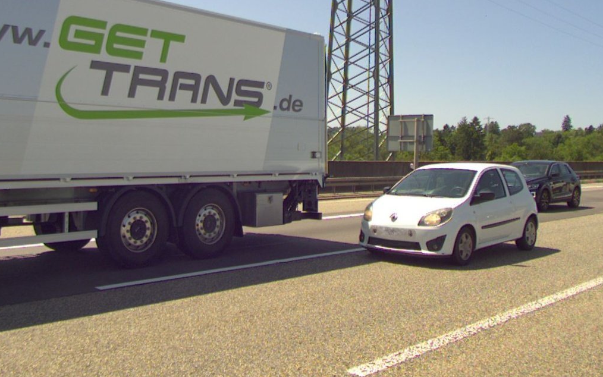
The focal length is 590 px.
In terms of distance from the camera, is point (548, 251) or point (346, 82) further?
point (346, 82)

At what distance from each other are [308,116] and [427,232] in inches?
115

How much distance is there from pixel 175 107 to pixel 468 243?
4667mm

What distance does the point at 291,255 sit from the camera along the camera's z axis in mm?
9288

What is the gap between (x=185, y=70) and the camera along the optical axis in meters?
8.35

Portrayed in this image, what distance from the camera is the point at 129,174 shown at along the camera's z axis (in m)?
7.65

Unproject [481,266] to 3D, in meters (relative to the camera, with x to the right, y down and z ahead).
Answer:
(2.52, 1.06, 8.97)

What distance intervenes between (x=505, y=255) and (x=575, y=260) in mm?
949

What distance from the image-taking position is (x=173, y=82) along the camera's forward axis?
8.17 metres

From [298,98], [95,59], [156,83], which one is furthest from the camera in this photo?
[298,98]

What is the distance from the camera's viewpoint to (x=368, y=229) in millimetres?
9477

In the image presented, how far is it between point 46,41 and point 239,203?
4.33m

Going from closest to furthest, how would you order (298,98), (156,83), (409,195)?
(156,83) < (409,195) < (298,98)

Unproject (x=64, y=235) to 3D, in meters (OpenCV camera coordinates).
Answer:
(-3.80, 0.74, 9.10)

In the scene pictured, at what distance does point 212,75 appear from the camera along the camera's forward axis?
8709 mm

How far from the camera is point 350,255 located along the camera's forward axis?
948cm

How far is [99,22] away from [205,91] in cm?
193

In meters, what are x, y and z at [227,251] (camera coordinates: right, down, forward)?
(-1.20, 0.98, 9.48)

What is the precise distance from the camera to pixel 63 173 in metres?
6.96

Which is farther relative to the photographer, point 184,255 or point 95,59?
point 184,255

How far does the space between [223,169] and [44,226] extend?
303 centimetres

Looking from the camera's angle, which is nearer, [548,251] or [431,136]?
[548,251]

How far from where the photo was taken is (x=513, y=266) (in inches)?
351
